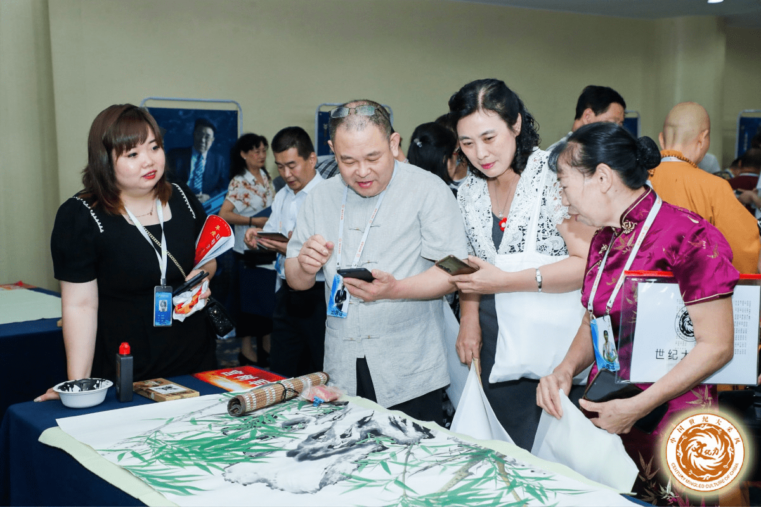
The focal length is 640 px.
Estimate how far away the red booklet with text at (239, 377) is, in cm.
204.7
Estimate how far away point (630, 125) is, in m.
8.297
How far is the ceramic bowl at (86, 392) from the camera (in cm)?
177.4
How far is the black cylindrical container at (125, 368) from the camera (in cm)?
182.0
